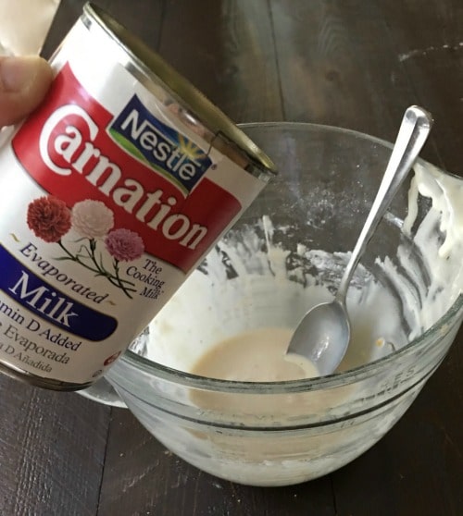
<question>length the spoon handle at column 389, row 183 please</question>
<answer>About 10.0 centimetres</answer>
